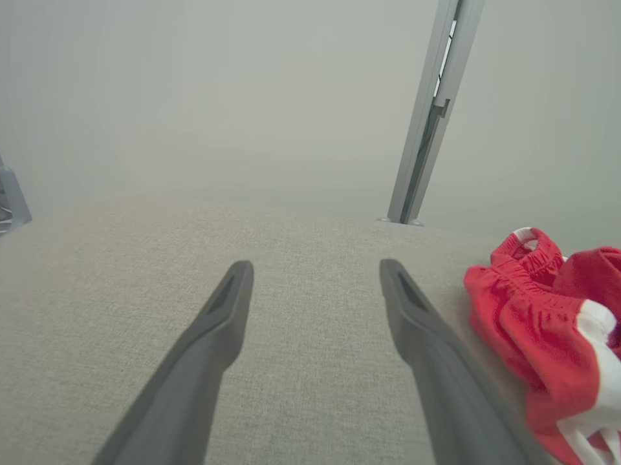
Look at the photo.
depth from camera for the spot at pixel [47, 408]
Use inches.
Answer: 6.9 in
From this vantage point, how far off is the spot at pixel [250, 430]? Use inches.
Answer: 6.8 in
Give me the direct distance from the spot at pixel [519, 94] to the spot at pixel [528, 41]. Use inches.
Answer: 3.4 in
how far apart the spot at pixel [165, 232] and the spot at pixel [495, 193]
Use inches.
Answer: 25.5 in
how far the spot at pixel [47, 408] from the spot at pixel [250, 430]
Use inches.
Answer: 4.6 in
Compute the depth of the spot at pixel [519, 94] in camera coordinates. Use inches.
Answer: 22.7 in
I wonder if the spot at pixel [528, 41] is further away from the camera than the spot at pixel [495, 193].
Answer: No
